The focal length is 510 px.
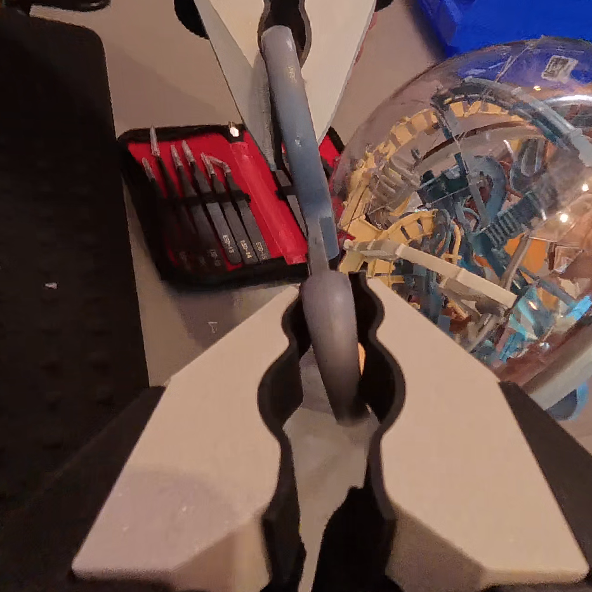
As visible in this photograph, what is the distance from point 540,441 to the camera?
77 mm

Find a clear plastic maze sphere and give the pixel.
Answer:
(547, 209)

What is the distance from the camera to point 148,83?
474 millimetres

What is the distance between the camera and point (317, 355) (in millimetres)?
112

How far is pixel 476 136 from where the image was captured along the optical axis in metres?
0.205

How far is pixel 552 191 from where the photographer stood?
18.5 cm

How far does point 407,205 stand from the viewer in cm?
20.2

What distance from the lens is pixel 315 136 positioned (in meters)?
0.160

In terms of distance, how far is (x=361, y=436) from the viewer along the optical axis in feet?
0.989
